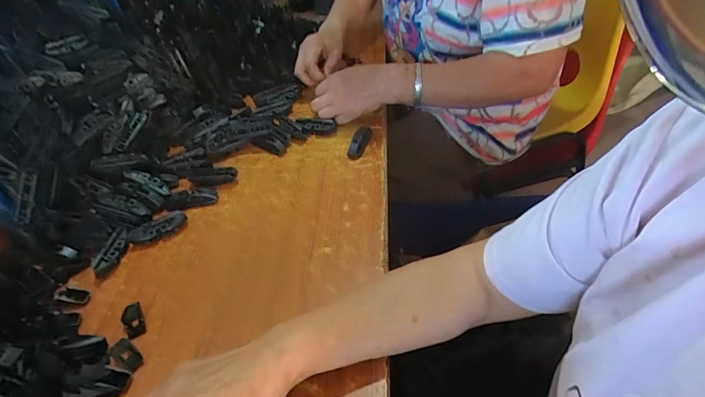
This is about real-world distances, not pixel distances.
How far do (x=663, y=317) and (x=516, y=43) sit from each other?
527 mm

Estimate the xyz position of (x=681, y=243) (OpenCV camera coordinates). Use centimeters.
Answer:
(18.2, 2.5, 22.1)

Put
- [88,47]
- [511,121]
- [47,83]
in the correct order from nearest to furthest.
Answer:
[47,83]
[88,47]
[511,121]

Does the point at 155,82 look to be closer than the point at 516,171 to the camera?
Yes

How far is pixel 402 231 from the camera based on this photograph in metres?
1.01

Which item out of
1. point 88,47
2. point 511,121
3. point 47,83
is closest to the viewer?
point 47,83

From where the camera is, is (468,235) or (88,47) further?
(468,235)

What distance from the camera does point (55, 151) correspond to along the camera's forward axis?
54.1 centimetres

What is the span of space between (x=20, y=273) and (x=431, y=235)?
0.81 m

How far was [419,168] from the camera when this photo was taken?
802mm

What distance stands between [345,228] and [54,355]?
1.058 ft

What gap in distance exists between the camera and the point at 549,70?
0.66 m

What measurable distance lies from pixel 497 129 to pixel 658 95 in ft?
6.37

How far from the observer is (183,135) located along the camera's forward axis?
677 mm

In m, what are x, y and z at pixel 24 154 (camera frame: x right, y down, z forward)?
(-0.434, -0.058, 0.530)

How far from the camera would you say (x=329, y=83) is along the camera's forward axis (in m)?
0.66

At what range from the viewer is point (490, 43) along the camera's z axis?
2.211 ft

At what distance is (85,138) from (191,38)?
0.28m

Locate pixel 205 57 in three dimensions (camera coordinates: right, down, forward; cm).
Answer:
(-27.6, -26.4, 75.0)

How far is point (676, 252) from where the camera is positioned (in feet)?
0.74

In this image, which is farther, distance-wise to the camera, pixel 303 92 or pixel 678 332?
pixel 303 92

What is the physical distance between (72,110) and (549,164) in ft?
3.33

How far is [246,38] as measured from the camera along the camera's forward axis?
2.508ft
